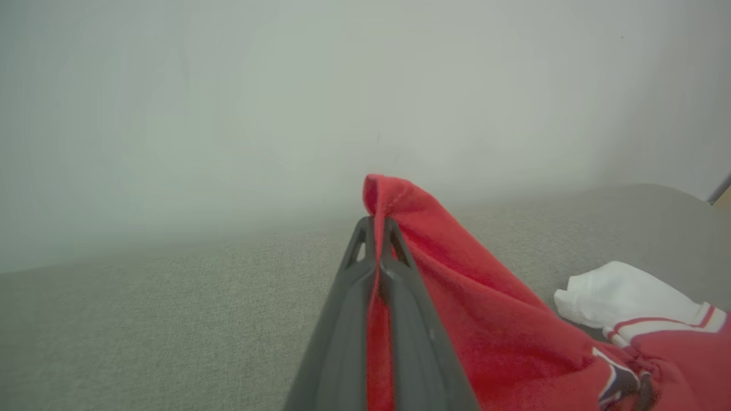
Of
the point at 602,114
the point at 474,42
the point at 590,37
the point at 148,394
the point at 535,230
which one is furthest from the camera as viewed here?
the point at 602,114

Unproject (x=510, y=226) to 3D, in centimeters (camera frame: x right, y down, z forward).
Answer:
(18.0, 1.1, 34.0)

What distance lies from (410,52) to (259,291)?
0.358 m

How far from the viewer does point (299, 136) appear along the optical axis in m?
0.398

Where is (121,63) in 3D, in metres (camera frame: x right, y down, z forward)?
(-0.272, -0.171, 0.293)

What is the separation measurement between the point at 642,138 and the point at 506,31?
50.6cm

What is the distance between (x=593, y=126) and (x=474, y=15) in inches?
14.92

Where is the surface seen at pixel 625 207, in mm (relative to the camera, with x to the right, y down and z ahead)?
(398, -15, 409)

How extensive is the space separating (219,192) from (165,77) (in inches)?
6.28

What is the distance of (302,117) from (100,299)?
29.7 centimetres

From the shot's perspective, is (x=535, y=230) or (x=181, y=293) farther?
(x=535, y=230)

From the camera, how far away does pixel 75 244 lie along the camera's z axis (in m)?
0.387

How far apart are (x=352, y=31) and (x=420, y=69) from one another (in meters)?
0.109

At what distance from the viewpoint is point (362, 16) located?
0.337 metres

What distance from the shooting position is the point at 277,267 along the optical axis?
252mm

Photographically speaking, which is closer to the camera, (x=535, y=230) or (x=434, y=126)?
(x=535, y=230)

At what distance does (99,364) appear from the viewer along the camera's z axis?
0.547 feet

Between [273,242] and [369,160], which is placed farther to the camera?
[369,160]

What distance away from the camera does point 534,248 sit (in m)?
0.303

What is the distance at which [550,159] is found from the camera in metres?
0.572

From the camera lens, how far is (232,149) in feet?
1.251

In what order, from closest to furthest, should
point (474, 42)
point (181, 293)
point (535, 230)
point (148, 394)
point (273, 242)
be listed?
1. point (148, 394)
2. point (181, 293)
3. point (273, 242)
4. point (535, 230)
5. point (474, 42)

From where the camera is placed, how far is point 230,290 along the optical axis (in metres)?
0.224
